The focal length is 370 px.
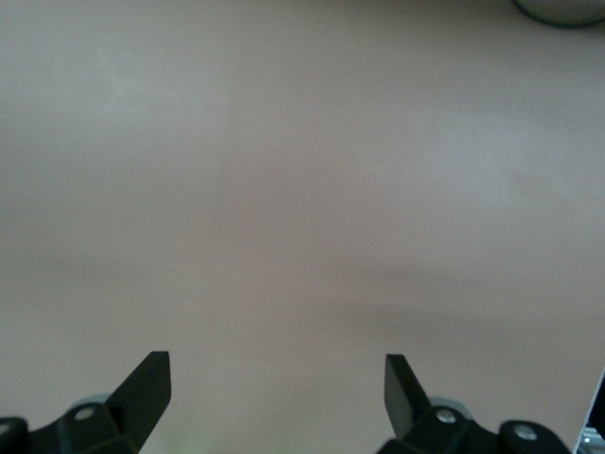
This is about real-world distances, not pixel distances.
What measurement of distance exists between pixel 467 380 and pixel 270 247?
17.35 inches

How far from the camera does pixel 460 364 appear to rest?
2.176ft

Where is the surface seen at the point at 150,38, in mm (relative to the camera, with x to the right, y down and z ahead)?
(-225, -278, 530)

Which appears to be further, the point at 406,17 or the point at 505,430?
the point at 406,17

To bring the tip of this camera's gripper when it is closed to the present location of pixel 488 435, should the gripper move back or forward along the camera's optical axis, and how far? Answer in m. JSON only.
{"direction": "back", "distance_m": 0.061}

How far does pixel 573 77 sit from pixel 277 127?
482 millimetres

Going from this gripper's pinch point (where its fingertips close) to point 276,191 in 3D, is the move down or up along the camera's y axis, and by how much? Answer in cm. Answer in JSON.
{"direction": "up", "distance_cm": 11.8}

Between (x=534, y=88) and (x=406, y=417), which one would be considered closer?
(x=406, y=417)

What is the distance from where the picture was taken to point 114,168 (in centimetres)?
56.0

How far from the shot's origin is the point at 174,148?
56.1 centimetres

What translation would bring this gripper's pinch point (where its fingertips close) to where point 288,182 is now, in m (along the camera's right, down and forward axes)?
(-0.015, -0.133, 0.418)

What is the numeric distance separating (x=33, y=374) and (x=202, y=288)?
1.060ft

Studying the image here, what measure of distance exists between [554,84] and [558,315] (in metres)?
0.401

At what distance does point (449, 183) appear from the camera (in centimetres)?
60.0

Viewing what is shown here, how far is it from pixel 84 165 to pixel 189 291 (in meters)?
0.254

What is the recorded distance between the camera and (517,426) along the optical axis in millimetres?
99

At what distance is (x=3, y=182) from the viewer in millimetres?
551

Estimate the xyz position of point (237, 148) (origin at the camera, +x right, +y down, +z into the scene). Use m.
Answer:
(-0.104, -0.125, 0.567)

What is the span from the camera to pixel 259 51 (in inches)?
21.39

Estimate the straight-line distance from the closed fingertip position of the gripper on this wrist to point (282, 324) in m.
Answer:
0.474

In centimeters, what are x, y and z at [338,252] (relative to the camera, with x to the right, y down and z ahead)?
(5.6, 3.9, 60.9)

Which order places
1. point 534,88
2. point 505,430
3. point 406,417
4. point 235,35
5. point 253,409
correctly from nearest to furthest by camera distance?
point 505,430, point 406,417, point 235,35, point 534,88, point 253,409

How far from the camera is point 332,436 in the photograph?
2.207ft

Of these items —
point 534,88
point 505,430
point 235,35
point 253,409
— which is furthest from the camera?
point 253,409

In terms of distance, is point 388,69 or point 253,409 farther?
point 253,409

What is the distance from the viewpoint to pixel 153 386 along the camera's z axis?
0.441 feet

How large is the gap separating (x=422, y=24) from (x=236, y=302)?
527mm
